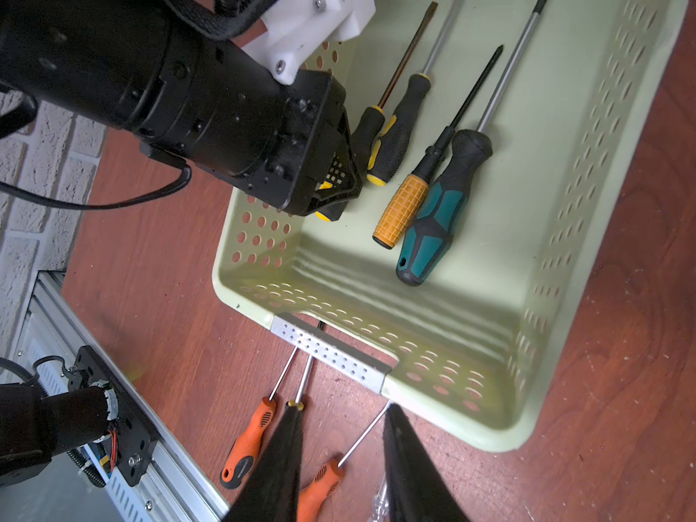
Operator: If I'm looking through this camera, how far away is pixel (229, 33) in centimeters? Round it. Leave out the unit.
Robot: 12
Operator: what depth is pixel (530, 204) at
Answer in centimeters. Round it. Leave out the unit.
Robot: 20
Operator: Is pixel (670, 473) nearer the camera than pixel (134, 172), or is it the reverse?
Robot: pixel (670, 473)
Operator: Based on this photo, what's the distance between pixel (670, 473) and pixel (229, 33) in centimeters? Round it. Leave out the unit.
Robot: 30
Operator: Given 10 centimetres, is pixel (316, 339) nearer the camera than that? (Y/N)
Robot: N
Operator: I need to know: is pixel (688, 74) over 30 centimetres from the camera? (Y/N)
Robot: N
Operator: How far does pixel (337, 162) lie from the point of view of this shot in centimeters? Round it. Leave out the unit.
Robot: 19
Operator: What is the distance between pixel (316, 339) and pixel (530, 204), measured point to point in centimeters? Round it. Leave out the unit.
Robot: 16
